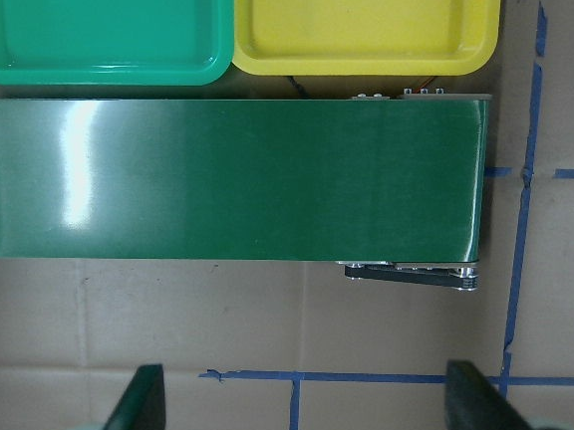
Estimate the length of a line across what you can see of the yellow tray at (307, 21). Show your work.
Real size ≈ 25.2 cm
Opposite edges: (235, 20), (497, 20)
Size in pixels = 497 − 235 = 262 px
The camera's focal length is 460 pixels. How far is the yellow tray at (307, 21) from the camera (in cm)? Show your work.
Depth = focal length × real size ÷ size in pixels = 460 × 25.2 ÷ 262 = 44.2 cm
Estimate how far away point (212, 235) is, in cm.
43.1
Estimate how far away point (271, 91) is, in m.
0.478
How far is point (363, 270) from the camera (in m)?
0.461
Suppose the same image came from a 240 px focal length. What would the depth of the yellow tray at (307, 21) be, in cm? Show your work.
Depth = focal length × real size ÷ size in pixels = 240 × 25.2 ÷ 262 = 23.1 cm
